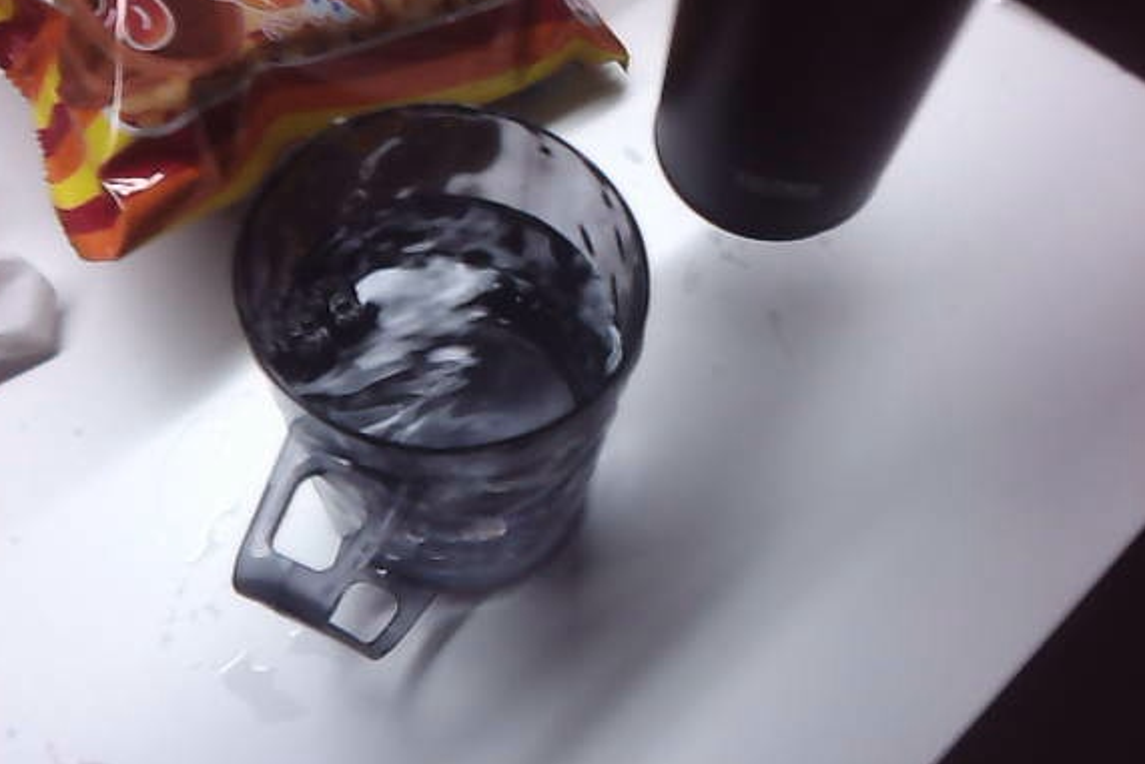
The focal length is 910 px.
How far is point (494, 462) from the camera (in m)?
0.157
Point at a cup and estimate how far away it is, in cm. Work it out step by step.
Position in the image: (442, 269)
Opposite edges: (441, 105), (441, 590)
Apparent size = 590 - 105 = 485 px
Actual size ≈ 11.6 cm
Distance from the camera = focal length · actual size / apparent size = 910 · 11.6 / 485 = 21.8 cm
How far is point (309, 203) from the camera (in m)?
0.181
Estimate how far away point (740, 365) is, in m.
0.277
